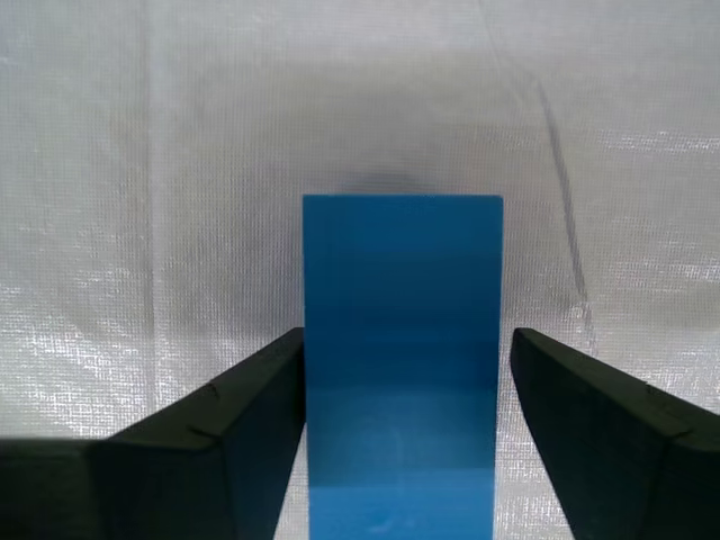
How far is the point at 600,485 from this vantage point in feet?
0.234

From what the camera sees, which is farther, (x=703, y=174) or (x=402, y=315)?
(x=703, y=174)

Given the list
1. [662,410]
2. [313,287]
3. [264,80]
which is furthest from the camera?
[264,80]

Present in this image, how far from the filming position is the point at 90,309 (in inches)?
4.84

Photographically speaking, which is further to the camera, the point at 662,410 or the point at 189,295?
the point at 189,295

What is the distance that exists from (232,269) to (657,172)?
12.6 centimetres

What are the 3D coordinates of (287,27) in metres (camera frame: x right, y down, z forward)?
(-0.022, -0.067, 0.118)

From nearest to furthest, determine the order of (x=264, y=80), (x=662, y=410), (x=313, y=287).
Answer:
1. (x=662, y=410)
2. (x=313, y=287)
3. (x=264, y=80)

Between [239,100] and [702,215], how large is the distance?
138mm

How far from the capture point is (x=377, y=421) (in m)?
0.092

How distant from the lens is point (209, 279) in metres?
0.124

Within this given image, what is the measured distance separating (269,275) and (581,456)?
8.7 cm

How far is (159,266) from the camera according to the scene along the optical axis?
0.403 feet

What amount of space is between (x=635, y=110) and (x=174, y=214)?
0.439 feet

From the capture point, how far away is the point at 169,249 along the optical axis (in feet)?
0.402

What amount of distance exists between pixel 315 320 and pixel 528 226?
2.81 inches

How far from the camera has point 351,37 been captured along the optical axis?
0.119 meters

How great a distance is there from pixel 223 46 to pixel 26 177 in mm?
64

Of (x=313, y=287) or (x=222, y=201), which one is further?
(x=222, y=201)

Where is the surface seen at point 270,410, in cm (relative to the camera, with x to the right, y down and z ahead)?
(-1.7, 2.3, 7.5)

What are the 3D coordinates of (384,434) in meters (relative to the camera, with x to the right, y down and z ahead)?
(0.003, 0.034, 0.092)

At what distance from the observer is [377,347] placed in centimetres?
9.1

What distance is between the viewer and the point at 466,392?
9.2cm
